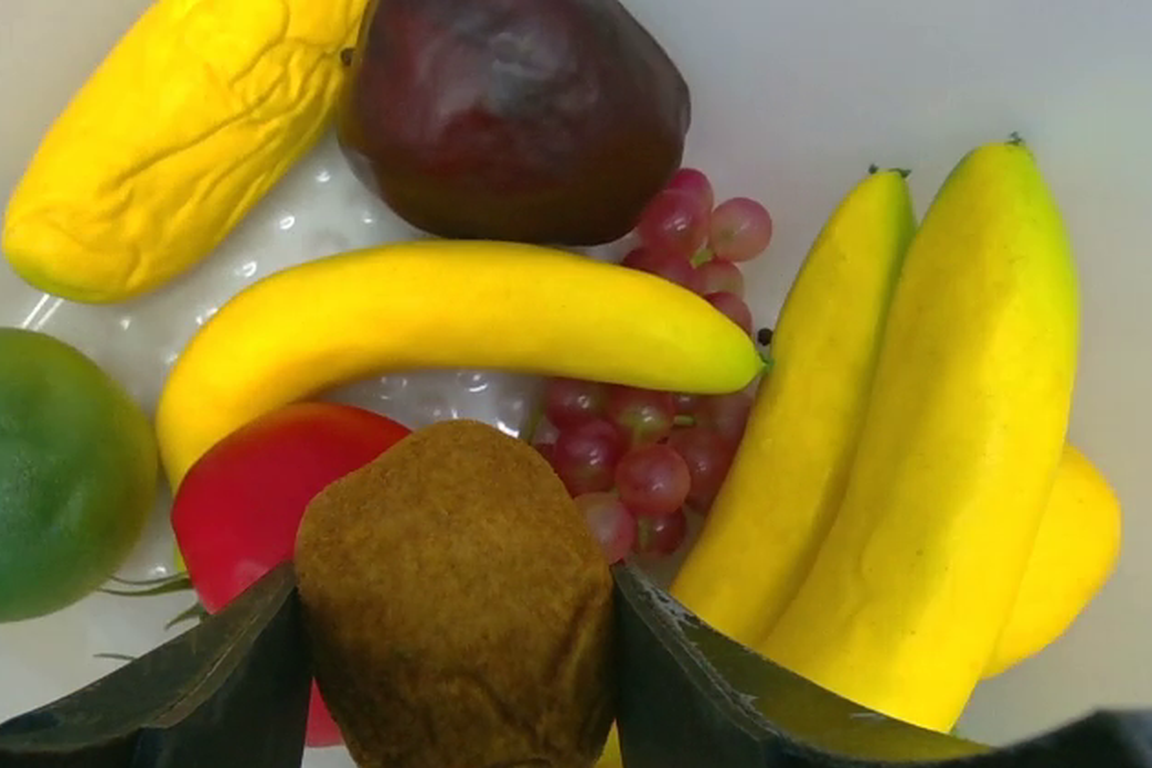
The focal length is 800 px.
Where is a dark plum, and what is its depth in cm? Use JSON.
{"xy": [511, 110], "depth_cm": 17.1}
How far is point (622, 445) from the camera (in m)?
0.20
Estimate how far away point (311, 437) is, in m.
0.17
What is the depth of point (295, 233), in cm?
22.8
